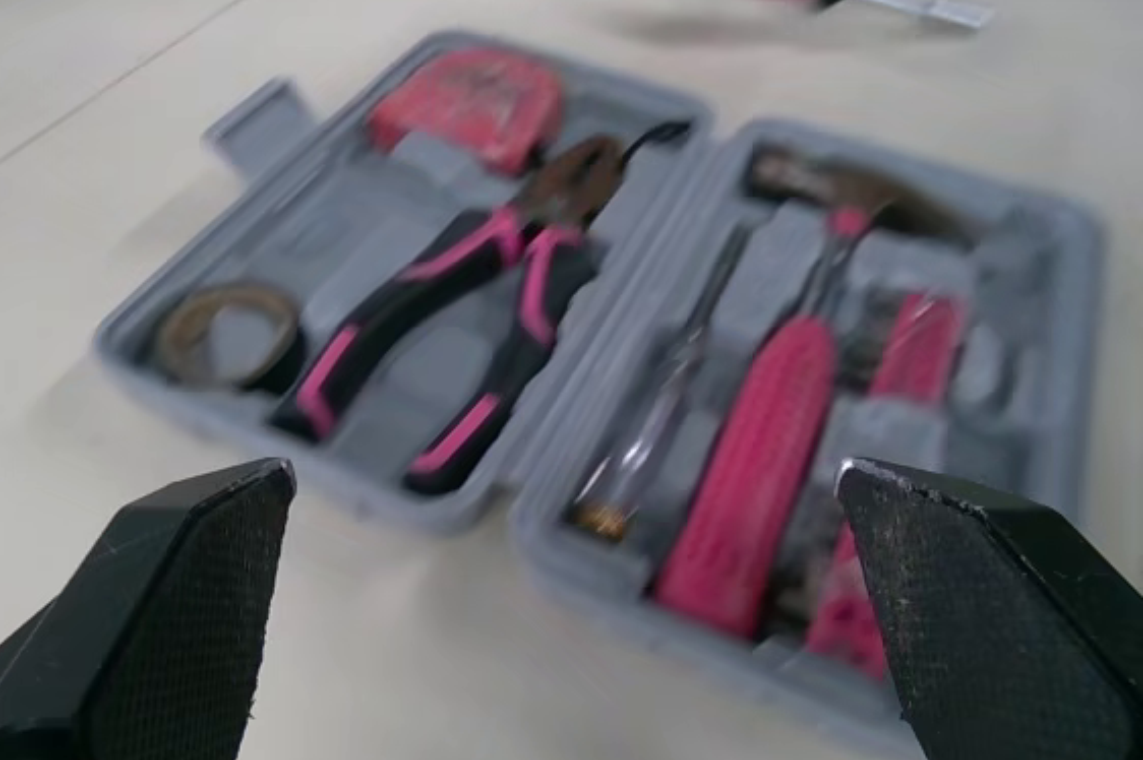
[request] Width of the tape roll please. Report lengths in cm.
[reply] 4.3cm.
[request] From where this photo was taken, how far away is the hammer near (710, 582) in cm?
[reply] 18.3cm.
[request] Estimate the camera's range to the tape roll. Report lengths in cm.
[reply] 23.5cm.
